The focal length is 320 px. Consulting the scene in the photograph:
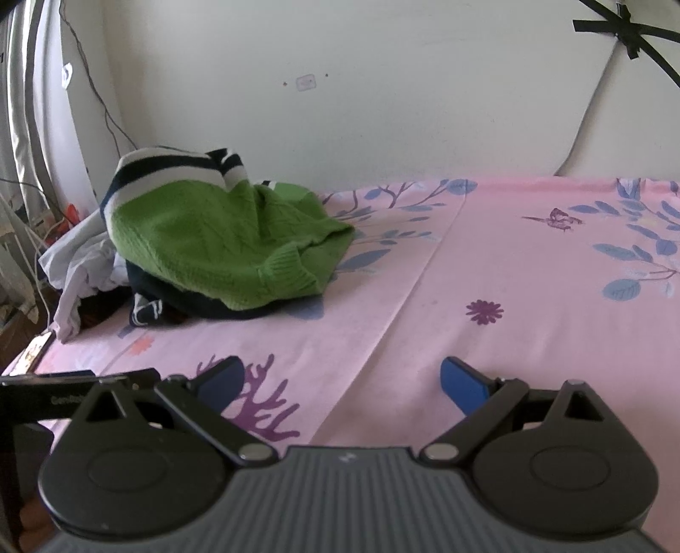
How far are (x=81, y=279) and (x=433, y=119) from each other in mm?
513

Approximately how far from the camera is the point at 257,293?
0.778 feet

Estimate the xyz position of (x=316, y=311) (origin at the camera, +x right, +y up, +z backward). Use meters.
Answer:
(-0.026, -0.024, -0.242)

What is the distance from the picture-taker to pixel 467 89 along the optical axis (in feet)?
1.13

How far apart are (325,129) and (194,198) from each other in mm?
278

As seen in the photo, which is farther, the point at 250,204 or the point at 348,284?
the point at 250,204

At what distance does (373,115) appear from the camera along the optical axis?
418mm

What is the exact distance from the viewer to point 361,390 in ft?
0.54

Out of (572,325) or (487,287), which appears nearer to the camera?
(572,325)

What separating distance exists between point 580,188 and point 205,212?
461 millimetres

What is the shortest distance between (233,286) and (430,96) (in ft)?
1.17

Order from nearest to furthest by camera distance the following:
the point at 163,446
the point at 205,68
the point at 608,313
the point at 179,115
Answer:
1. the point at 163,446
2. the point at 608,313
3. the point at 205,68
4. the point at 179,115

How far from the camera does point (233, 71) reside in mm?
449

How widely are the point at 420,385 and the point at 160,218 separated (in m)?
0.25

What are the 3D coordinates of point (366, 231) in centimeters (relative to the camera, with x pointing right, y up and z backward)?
(1.9, 5.7, -36.5)

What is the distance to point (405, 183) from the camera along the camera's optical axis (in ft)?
1.50

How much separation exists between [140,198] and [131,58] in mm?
654

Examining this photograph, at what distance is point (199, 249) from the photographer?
24.3cm

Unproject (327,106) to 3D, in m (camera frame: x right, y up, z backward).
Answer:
(-0.036, 0.270, -0.435)

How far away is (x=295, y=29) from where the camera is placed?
0.37m

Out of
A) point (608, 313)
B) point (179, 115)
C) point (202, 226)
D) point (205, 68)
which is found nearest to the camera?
point (608, 313)

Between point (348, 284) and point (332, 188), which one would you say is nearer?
point (348, 284)

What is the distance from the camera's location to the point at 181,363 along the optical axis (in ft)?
0.72
